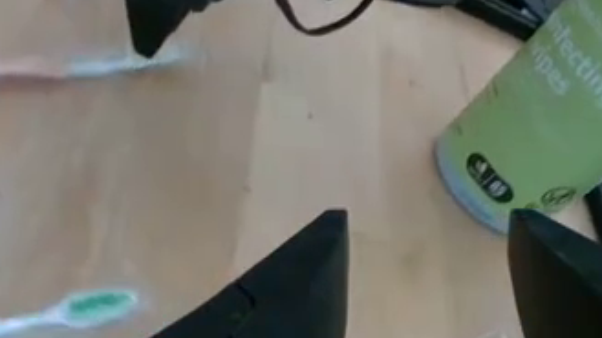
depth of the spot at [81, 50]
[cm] 35.8 cm
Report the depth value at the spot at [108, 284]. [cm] 28.8 cm
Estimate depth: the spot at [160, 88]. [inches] 14.4 in
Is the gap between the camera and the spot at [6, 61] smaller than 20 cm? no
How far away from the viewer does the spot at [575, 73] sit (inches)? 13.0 in
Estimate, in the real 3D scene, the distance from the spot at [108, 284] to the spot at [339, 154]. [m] 0.171 m
